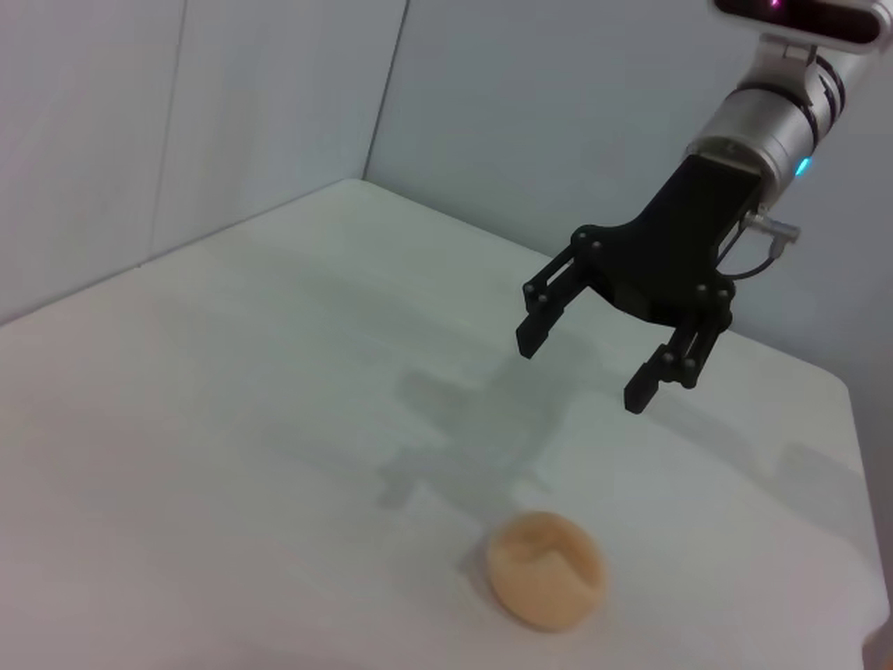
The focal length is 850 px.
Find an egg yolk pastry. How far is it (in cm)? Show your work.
Position in the image: (547, 567)
Edges: (502, 527), (589, 614)
Span in the image = sqrt((589 - 502)^2 + (614 - 527)^2) = 123 px
True span: about 7.0 cm
Distance = focal length * true span / span in the image = 850 * 7.0 / 123 = 48.4 cm
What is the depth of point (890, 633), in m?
0.542
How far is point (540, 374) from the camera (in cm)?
69.9
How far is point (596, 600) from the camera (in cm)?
47.1
